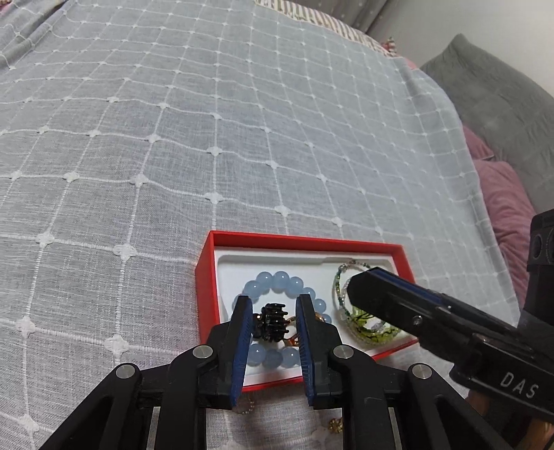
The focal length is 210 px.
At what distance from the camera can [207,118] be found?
296 millimetres

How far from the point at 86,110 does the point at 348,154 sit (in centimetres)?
40.5

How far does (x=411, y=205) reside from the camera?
1.332 feet

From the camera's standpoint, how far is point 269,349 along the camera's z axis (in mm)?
138

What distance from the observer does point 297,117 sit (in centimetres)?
41.0

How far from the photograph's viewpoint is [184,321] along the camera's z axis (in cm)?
16.1

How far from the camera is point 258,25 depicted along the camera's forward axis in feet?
1.654

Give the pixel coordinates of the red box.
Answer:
(208, 256)

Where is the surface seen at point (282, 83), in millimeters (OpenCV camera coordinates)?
(11, -315, 472)

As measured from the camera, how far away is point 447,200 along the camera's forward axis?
1.634ft

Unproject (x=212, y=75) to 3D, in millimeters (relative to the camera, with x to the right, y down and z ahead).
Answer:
(-116, -279, 379)

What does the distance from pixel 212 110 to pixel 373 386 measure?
348mm

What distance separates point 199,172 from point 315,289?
0.158m

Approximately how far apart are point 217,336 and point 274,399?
0.106 metres

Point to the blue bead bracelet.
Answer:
(274, 279)

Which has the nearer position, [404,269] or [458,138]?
[404,269]

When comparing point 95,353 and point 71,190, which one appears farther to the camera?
point 71,190

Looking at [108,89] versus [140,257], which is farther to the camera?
[108,89]

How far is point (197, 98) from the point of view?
1.040 ft
